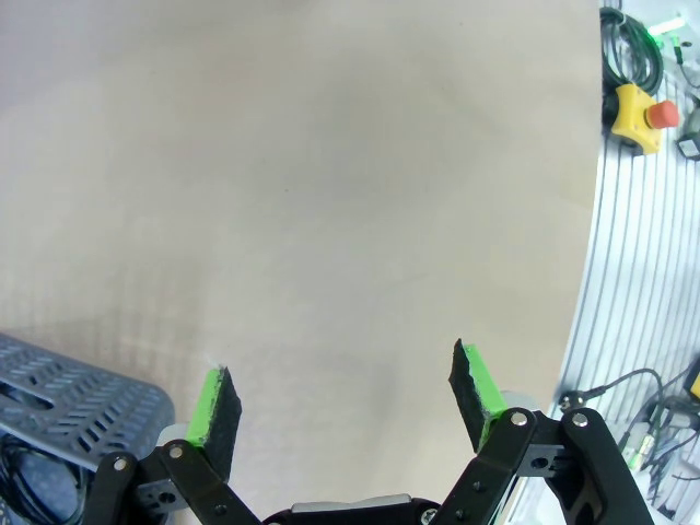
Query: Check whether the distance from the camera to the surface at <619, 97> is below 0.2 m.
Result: no
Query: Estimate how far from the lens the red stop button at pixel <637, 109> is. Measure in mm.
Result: 401 mm
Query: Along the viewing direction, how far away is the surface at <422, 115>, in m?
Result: 0.272 m
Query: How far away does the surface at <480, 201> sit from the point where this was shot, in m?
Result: 0.285 m
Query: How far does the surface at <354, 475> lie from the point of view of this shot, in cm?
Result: 29.2 cm
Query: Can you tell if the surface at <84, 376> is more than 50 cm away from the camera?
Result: no
